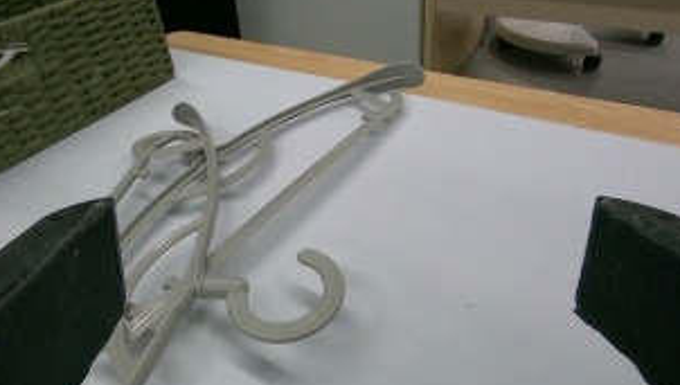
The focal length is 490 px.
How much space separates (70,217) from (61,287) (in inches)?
0.56

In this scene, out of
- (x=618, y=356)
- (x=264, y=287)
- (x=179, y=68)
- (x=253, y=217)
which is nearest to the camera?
(x=618, y=356)

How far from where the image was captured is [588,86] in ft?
5.479

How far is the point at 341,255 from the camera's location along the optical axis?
0.321m

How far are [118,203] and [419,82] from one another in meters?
0.301

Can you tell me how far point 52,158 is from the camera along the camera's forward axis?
1.449ft

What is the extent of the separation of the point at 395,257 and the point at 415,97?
0.695ft

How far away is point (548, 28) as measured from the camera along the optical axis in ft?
5.916

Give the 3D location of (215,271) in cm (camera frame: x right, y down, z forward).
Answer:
(-8.2, 5.2, 31.7)

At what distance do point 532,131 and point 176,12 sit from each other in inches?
54.47

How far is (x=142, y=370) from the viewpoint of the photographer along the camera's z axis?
9.48 inches

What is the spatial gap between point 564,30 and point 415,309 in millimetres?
1800

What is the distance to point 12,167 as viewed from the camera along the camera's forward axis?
17.12 inches

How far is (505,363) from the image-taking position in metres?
0.255

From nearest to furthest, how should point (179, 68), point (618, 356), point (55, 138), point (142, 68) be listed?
1. point (618, 356)
2. point (55, 138)
3. point (142, 68)
4. point (179, 68)

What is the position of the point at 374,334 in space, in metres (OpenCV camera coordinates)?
(0.019, 0.078, 0.273)

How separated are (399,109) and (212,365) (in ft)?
0.956

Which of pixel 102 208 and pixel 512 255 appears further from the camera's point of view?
pixel 512 255

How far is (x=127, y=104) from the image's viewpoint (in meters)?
0.521

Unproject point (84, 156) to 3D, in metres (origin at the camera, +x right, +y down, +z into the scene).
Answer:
(-0.240, -0.034, 0.443)

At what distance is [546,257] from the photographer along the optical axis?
0.309 metres

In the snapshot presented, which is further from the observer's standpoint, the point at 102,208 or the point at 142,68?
the point at 142,68

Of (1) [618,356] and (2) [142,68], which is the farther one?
(2) [142,68]
